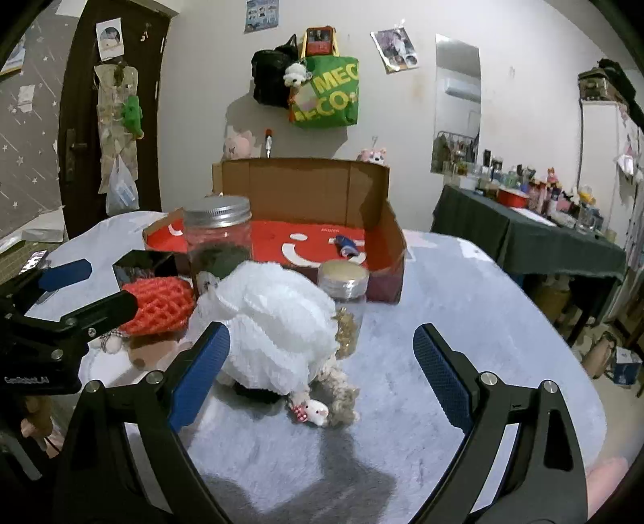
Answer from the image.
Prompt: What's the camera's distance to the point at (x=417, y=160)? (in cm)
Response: Somewhere near 121.8cm.

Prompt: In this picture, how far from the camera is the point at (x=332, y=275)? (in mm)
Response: The camera is 183mm from the point at (x=332, y=275).

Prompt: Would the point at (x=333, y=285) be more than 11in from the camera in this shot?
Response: No.

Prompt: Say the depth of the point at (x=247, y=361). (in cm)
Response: About 12.1cm from the camera.

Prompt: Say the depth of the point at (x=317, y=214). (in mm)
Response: Roughly 511mm from the viewpoint.

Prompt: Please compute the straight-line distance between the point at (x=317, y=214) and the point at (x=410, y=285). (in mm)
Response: 262mm

